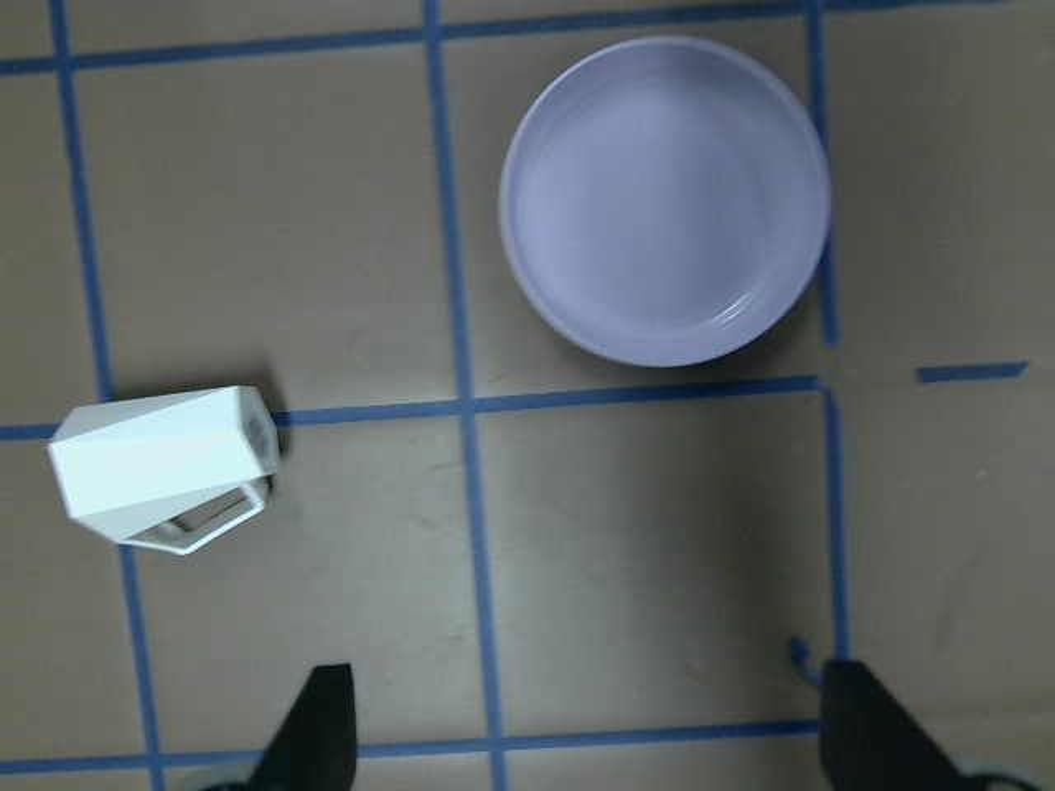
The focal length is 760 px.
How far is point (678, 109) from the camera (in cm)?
47.8
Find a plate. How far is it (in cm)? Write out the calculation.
Pixel: (665, 201)
Endpoints: (500, 201), (829, 201)
Span in pixels = 829 - 500 = 329 px
Physical span ≈ 20.2 cm
Depth = focal length × physical span / span in pixels = 760 × 20.2 / 329 = 46.7 cm
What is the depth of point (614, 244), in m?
0.487
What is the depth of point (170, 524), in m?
0.502
